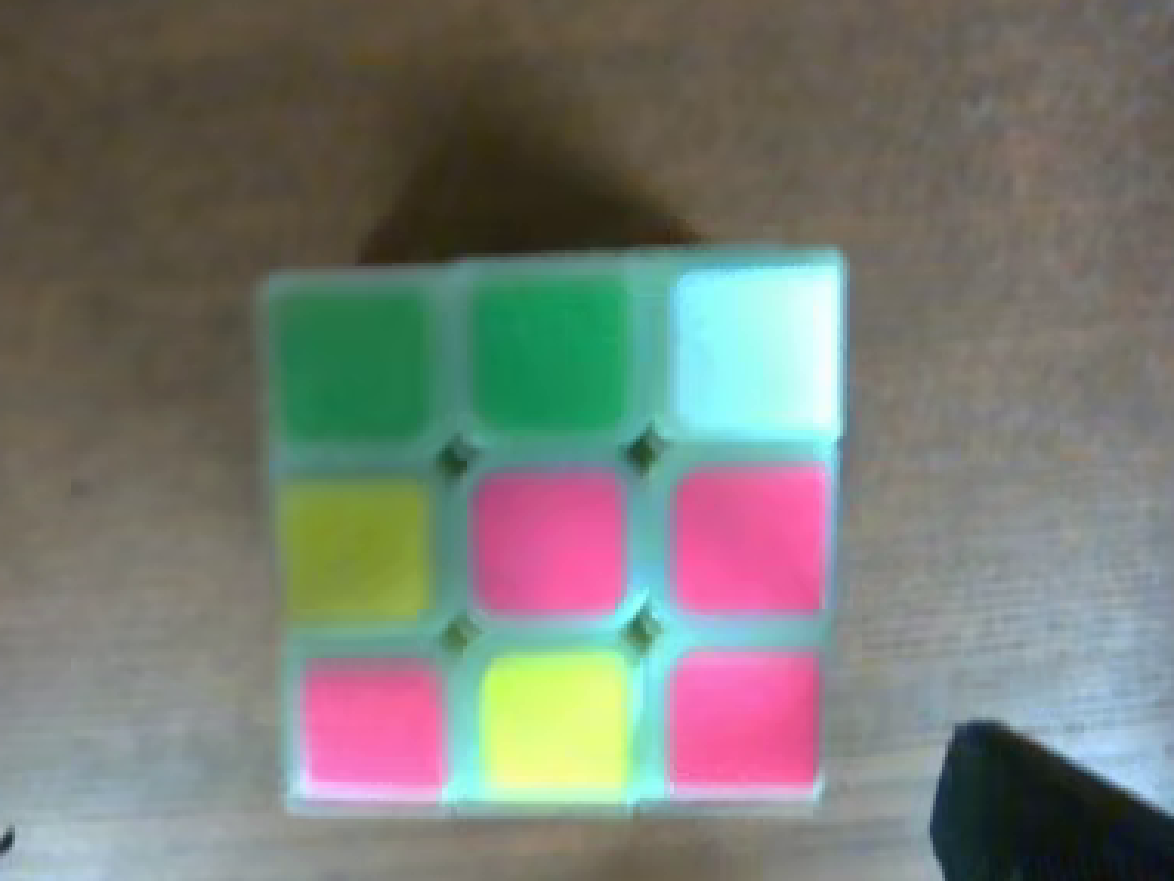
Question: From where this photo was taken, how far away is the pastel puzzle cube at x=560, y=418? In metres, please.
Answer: 0.097 metres from the camera.

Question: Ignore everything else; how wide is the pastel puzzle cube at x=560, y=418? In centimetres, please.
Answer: Probably around 5.5 centimetres.

